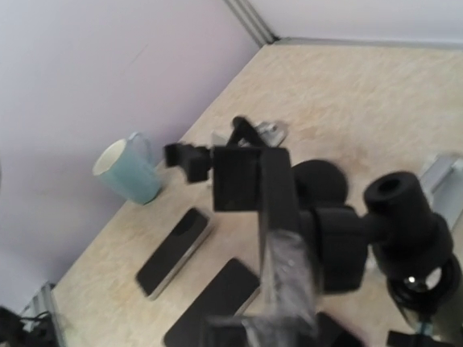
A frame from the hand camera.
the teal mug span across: 125 mm
